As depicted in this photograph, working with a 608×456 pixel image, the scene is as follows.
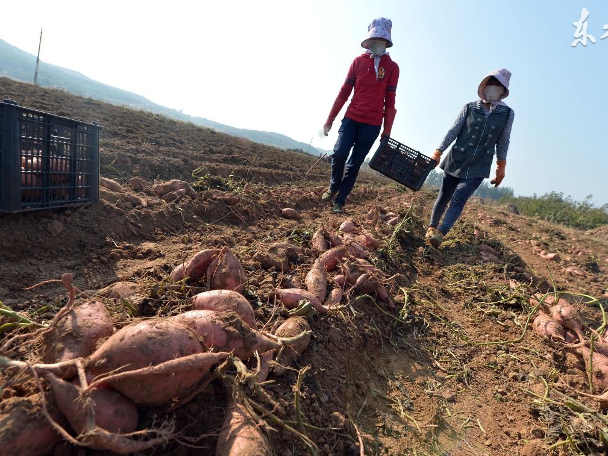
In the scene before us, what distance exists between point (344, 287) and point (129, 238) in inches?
81.9

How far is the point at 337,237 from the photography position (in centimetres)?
332

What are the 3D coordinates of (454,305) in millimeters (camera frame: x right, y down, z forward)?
(1494, 770, 3477)

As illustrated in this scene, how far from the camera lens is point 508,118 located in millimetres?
4395

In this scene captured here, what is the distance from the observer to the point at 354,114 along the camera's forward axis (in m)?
4.96

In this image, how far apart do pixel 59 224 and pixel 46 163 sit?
19.2 inches

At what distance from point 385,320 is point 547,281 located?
3018mm

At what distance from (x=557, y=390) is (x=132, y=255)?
3.25 metres

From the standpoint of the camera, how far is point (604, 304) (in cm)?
425

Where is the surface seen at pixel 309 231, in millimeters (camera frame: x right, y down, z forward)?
(57, 40, 3651)

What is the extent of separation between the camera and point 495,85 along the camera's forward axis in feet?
14.4

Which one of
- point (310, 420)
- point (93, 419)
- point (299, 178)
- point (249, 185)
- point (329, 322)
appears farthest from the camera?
point (299, 178)

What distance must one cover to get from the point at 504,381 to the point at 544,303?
109cm

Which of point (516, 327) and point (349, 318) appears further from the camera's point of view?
point (516, 327)

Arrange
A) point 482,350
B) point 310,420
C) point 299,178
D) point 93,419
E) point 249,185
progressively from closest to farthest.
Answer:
point 93,419 < point 310,420 < point 482,350 < point 249,185 < point 299,178

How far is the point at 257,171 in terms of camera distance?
7992mm

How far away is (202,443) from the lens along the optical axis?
1.27 metres

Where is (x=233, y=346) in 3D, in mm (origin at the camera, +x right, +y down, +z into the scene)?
(-305, 512, 1507)

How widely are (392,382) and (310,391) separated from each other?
79 centimetres

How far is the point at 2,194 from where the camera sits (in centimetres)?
250

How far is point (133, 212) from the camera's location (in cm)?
358

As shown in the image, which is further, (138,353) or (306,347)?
(306,347)
